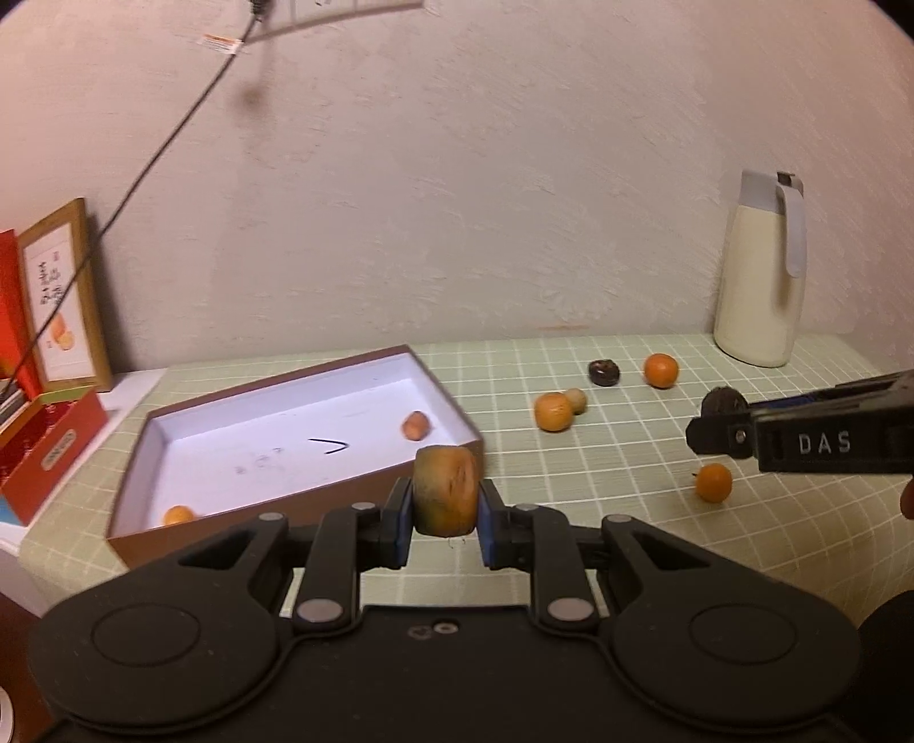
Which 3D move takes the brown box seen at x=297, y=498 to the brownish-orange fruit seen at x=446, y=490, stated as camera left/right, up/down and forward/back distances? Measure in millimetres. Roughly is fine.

Right by 110 millimeters, up by 47 millimeters, back by 155 millimeters

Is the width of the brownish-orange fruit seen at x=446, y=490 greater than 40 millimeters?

No

